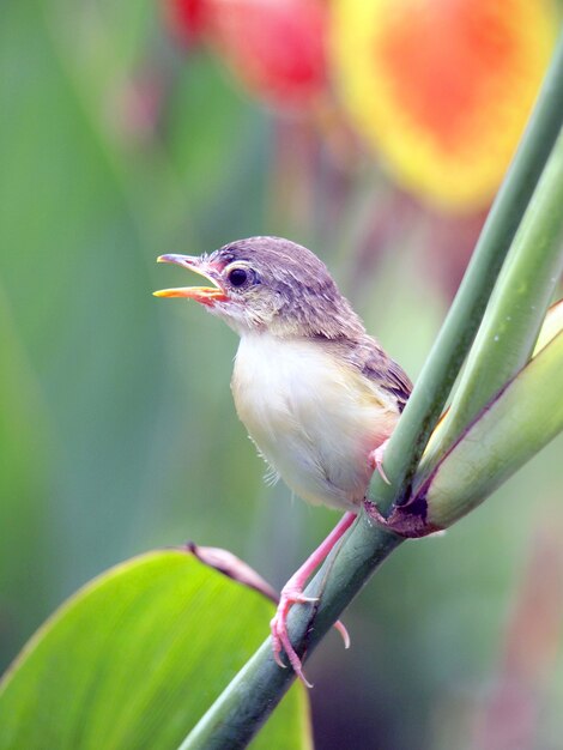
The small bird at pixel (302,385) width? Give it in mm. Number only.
28

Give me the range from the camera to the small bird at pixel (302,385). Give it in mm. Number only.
306

